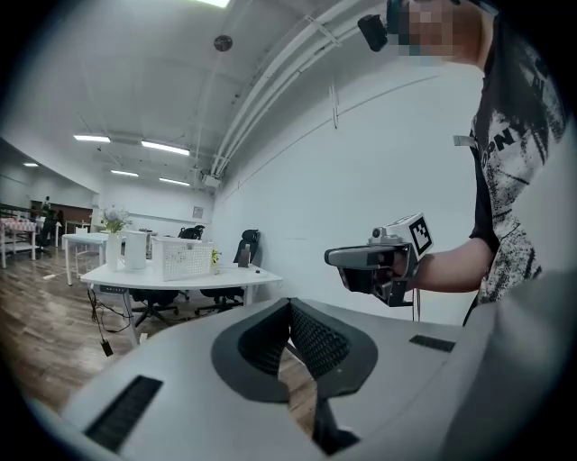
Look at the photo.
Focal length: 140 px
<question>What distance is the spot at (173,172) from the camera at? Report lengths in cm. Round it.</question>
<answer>454 cm.</answer>
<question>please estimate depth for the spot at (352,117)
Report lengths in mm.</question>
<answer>839 mm.</answer>
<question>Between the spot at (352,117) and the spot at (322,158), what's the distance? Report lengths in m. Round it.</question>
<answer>0.43 m.</answer>
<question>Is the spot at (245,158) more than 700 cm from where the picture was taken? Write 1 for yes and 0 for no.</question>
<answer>0</answer>
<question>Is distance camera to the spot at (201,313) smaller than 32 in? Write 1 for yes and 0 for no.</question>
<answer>0</answer>
